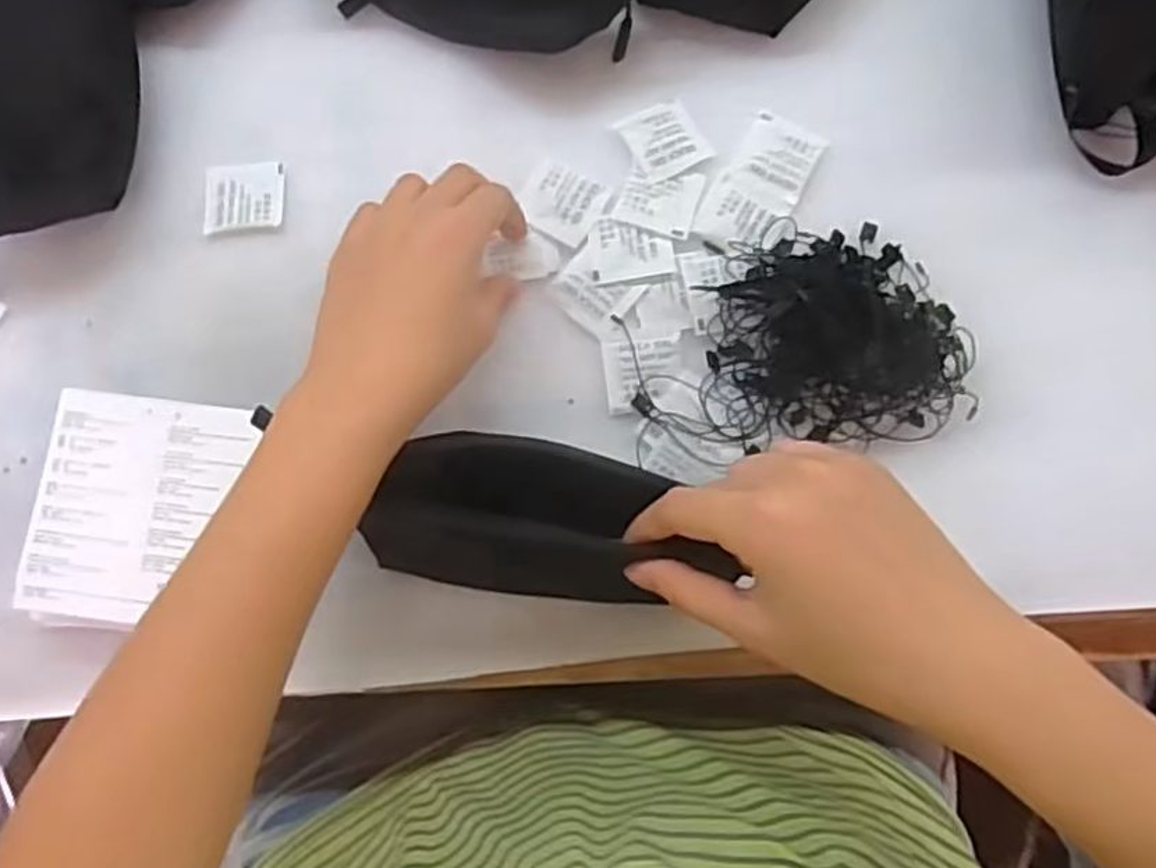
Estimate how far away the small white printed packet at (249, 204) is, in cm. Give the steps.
Edges: (204, 198), (285, 198)
Physical size ≈ 4.2 cm
Size in pixels = 285 - 204 = 81 px
Focal length ≈ 880 px
Distance from the camera = focal length · physical size / size in pixels = 880 · 4.2 / 81 = 45.6 cm
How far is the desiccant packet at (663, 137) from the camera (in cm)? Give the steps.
Edges: (646, 107), (683, 174)
Physical size ≈ 4.0 cm
Size in pixels = √((683 - 646)² + (174 - 107)²) = 77 px
Distance from the camera = focal length · physical size / size in pixels = 880 · 4.0 / 77 = 45.7 cm
